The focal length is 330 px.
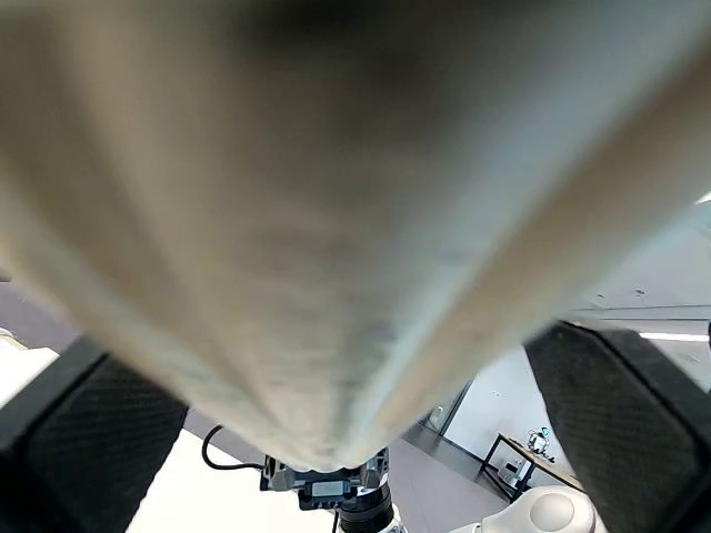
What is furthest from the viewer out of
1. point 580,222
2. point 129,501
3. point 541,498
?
point 541,498

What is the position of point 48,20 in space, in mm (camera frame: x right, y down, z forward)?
(-93, -80, 95)

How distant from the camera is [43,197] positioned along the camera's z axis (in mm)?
66

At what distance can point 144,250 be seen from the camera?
0.063 metres

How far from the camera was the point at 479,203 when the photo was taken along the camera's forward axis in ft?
0.231

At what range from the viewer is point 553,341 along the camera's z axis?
2.45 inches

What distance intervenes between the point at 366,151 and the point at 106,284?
0.057 metres

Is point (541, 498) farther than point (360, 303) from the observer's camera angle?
Yes

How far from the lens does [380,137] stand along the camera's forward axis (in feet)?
0.272

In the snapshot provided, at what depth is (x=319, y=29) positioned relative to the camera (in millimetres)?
96

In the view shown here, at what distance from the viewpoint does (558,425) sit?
0.066 metres

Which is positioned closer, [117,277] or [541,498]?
[117,277]

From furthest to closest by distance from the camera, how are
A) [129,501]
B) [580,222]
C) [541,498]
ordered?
[541,498] > [580,222] > [129,501]

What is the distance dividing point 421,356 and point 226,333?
0.040 metres

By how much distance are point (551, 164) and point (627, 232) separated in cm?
2.5

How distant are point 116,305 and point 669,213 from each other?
5.18 inches

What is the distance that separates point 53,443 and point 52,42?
114 millimetres

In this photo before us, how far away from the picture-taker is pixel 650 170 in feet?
0.272

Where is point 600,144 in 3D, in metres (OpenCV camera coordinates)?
(0.056, -0.034, 0.079)

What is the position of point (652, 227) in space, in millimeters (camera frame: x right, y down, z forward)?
(75, -16, 86)

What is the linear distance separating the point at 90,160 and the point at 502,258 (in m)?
0.085

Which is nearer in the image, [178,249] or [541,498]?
[178,249]

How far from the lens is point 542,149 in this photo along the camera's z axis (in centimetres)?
9.7
